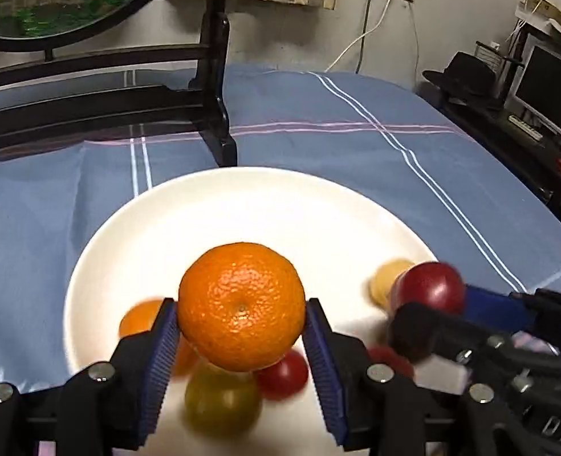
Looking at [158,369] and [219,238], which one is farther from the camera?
[219,238]

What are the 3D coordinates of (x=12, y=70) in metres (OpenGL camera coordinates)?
(-0.248, 0.149, -0.233)

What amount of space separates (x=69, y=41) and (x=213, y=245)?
9.29 inches

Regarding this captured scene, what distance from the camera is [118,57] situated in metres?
0.28

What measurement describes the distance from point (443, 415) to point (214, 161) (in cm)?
32.6

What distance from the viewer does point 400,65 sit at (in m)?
1.18

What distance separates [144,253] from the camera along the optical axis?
0.749 feet

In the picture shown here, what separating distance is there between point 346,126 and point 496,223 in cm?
22.7

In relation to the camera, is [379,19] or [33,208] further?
[379,19]

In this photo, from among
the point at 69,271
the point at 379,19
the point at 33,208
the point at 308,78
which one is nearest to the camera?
the point at 69,271

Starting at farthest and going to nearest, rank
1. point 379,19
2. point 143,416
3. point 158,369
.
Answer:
point 379,19 → point 158,369 → point 143,416

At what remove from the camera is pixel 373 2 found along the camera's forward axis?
977 mm

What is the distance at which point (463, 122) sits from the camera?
3.655 ft

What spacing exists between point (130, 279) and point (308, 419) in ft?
0.47

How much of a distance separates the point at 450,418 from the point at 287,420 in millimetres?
128

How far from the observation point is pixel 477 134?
3.501 ft

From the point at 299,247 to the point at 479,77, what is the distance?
1.15 metres

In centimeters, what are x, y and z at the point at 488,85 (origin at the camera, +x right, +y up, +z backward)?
(76.9, 49.7, -102.7)

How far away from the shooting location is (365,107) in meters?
0.49

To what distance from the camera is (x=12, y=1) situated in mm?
192

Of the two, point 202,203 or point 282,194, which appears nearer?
point 202,203

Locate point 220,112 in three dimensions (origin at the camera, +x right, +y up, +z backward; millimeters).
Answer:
(-59, 118, -341)

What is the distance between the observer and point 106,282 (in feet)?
0.65
